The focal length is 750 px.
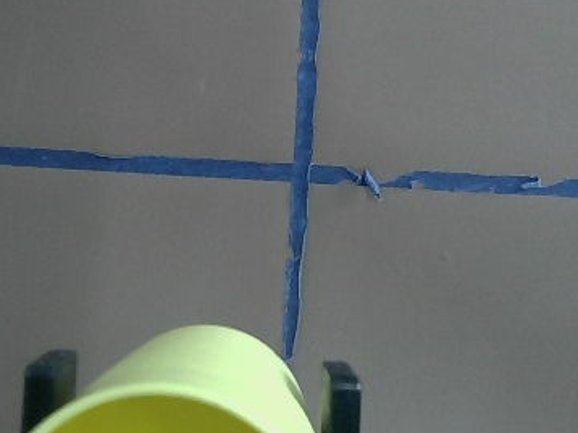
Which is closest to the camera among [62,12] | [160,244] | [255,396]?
[255,396]

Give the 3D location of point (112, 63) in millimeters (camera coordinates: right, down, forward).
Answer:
(-91, -78, 378)

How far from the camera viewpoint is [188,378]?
17.7cm

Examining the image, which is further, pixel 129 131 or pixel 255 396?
pixel 129 131

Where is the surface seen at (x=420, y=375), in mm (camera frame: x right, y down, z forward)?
(73, 88, 421)

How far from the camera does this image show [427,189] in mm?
396

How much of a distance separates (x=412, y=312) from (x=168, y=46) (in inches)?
7.60

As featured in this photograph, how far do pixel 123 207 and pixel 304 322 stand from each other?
0.381 feet

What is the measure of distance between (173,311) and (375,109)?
15.4 centimetres

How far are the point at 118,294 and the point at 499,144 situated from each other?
0.219 meters

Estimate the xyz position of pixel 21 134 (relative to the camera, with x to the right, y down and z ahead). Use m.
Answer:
(-0.140, -0.043, 0.385)

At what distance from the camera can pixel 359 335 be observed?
41.4 cm

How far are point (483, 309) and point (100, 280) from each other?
20.9cm

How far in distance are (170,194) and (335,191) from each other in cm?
8.7

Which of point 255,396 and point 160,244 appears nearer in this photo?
point 255,396

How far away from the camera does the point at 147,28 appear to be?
0.374m

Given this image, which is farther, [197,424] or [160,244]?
[160,244]

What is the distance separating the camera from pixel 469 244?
0.404m

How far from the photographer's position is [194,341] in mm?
218

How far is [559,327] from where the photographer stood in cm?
41.6

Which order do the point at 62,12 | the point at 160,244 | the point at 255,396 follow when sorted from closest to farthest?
1. the point at 255,396
2. the point at 62,12
3. the point at 160,244

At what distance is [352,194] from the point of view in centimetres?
39.6

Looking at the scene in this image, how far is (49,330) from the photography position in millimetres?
410
